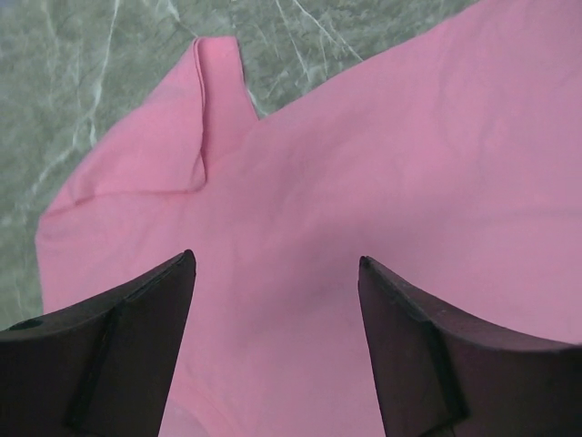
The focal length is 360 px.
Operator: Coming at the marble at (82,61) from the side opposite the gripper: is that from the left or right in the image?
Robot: Left.
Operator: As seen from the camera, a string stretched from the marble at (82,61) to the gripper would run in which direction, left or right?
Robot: Right.
